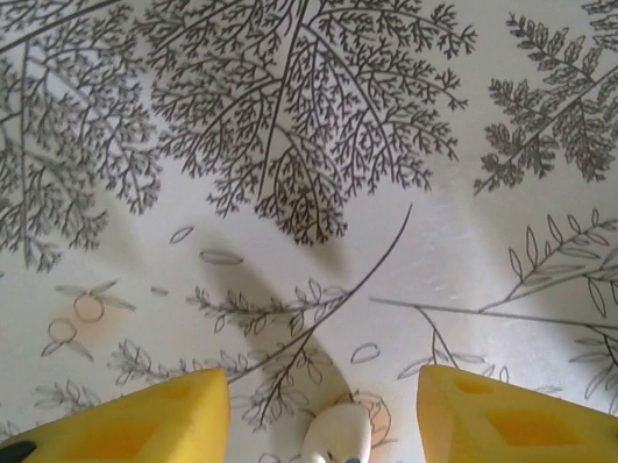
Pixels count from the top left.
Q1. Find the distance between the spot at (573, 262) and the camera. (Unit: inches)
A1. roughly 3.8 inches

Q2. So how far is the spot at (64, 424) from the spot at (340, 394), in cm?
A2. roughly 5.9 centimetres

